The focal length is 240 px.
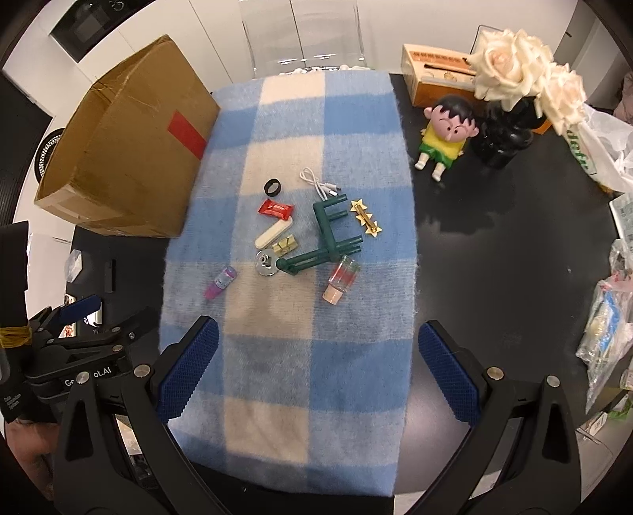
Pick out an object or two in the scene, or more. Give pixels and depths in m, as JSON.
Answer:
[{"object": "black table", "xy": [495, 254], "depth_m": 0.290}, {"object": "orange box", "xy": [435, 75], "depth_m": 0.303}, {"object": "toy boy", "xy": [445, 137], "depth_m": 0.283}]

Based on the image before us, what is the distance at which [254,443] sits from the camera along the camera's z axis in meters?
0.27

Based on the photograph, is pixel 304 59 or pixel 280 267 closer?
pixel 280 267

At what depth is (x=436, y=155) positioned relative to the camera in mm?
321

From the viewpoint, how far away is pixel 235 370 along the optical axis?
304 millimetres

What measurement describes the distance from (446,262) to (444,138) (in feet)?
0.58

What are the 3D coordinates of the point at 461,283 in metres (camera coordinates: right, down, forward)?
(0.196, 0.045, 0.290)

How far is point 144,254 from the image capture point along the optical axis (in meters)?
0.37

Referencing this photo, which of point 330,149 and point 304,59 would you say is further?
point 304,59

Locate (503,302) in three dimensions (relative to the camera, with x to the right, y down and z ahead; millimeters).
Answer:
(272, 75, 273)

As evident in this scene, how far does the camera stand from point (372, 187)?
33.6 centimetres

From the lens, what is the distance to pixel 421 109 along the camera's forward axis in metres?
0.36

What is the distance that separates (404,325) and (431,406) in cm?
13.0

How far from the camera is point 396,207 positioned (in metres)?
0.32

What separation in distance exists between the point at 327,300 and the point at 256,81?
1.539ft

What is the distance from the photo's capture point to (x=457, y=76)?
29.7 cm

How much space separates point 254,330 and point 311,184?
8.81 inches

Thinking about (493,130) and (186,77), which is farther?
(186,77)
